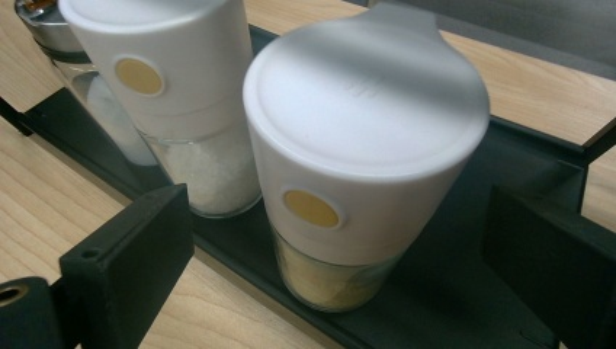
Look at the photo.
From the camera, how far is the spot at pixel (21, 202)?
about 24.9 cm

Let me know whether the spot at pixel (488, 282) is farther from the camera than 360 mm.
no

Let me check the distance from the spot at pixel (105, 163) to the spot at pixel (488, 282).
about 30.7 cm

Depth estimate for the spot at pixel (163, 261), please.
about 7.6 cm

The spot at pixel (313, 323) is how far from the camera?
about 19.9 cm

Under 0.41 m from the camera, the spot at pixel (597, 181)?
yes

